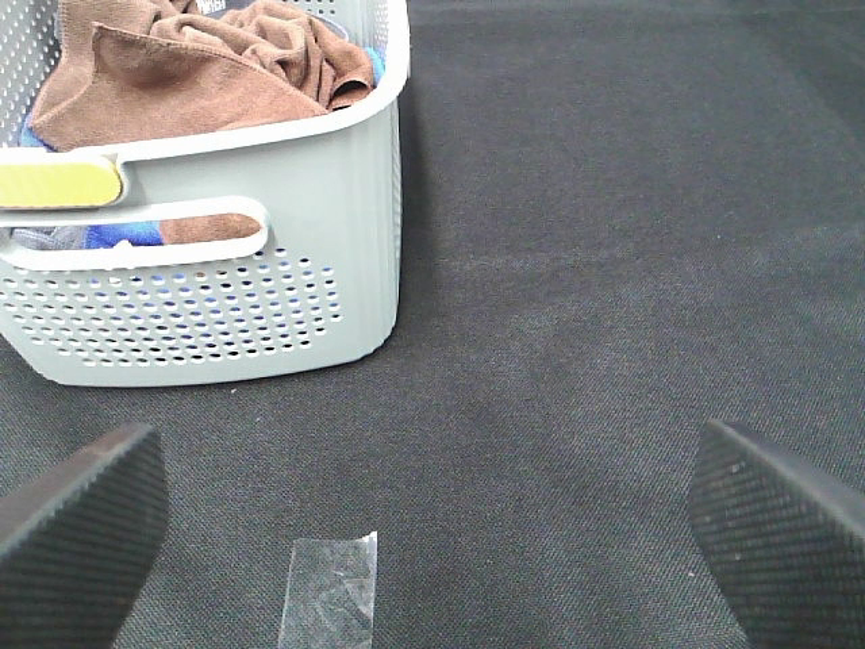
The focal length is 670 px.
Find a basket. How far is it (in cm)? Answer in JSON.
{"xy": [270, 175], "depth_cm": 28.3}
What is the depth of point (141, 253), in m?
0.308
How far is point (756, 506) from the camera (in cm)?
10.2
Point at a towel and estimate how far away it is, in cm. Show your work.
Position in the image: (215, 61)
Opposite edges: (49, 75), (372, 75)
Apparent size = 372 - 49 = 323 px
Physical size ≈ 22.7 cm
Depth = focal length × physical size / apparent size = 670 × 22.7 / 323 = 47.1 cm
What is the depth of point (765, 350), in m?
0.431
